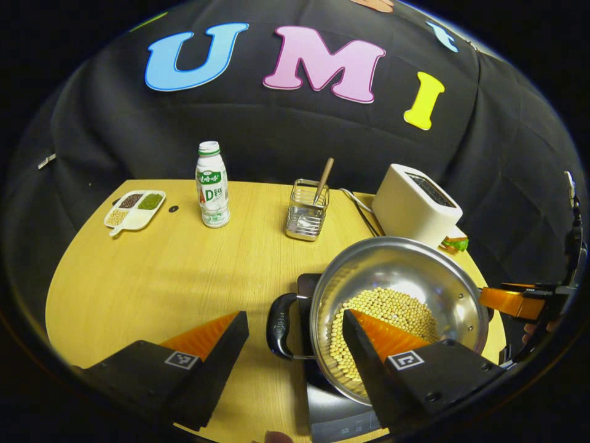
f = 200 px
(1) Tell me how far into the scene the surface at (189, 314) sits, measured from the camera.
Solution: Close to 240 millimetres.
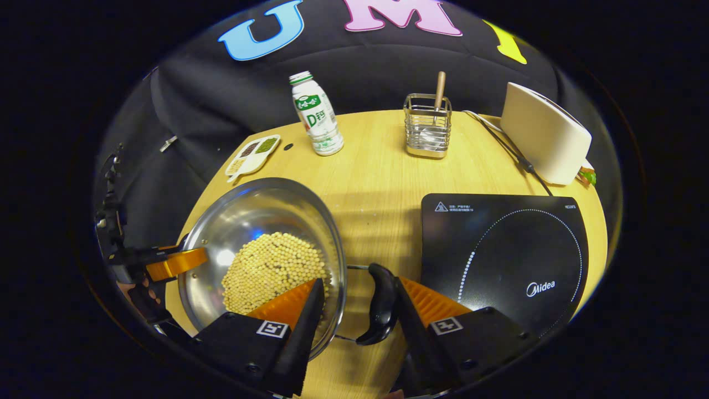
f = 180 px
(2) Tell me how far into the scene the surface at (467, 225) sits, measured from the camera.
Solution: Close to 160 millimetres.
